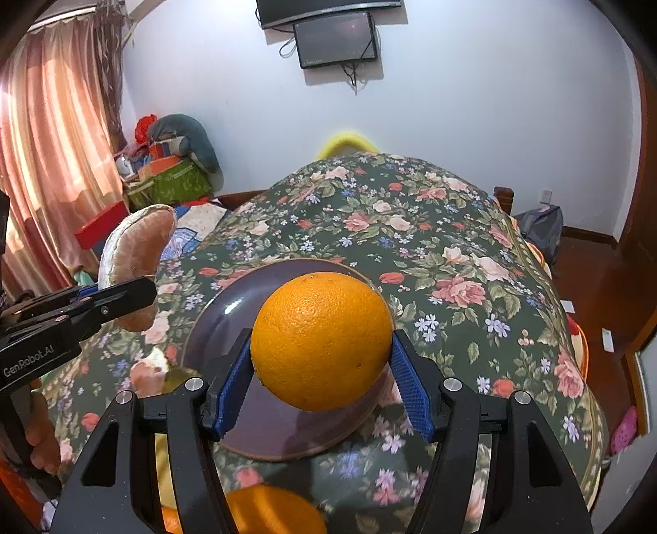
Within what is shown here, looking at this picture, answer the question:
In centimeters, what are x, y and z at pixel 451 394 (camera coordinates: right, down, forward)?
(4.1, 3.8, 6.6)

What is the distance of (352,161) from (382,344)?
20.67 inches

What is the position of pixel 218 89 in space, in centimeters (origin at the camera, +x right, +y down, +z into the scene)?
(-63.3, -112.9, 117.6)

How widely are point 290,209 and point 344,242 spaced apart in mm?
167

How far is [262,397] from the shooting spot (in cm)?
18.5

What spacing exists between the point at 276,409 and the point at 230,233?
38.4 cm

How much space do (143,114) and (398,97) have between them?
6.122ft

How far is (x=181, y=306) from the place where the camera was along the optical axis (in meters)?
0.274

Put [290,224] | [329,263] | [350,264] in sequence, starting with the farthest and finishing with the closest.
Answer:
[290,224] > [350,264] > [329,263]

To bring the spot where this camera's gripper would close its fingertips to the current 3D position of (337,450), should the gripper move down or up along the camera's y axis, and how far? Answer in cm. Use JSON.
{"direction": "down", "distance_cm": 8.3}

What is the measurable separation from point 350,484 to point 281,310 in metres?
0.128

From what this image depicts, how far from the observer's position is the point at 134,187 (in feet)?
4.067

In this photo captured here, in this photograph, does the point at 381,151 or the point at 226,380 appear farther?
the point at 381,151

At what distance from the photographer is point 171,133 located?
4.079 feet

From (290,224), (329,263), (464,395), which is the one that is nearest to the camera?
(464,395)

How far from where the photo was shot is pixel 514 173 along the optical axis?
1052 millimetres

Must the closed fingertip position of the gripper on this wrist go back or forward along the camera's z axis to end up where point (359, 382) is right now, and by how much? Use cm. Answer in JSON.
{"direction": "back", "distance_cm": 3.7}

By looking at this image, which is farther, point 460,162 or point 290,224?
point 460,162

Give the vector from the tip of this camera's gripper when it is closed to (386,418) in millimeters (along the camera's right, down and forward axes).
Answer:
(45, 67, 26)

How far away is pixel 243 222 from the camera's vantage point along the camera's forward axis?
540mm

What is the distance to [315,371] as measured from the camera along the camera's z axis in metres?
0.086

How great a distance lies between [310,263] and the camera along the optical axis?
264 millimetres

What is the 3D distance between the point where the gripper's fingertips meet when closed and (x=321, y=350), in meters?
0.044

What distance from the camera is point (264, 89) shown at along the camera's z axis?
114.2 cm

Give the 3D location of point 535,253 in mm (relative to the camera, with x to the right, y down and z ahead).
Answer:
(404, -36, 351)

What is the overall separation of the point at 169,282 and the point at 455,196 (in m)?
0.515

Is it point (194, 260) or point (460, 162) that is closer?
point (194, 260)
